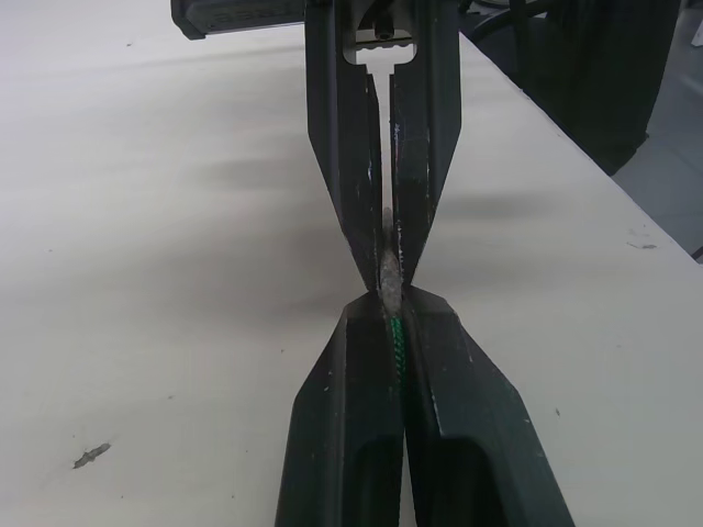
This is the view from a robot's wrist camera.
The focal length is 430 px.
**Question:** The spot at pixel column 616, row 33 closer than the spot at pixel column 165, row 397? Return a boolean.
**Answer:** False

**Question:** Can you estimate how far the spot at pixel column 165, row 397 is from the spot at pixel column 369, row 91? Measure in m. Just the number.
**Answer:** 0.088

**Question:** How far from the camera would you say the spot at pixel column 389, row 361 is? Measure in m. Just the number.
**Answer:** 0.068

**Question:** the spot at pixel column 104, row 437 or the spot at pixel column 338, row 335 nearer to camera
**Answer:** spot at pixel column 338, row 335

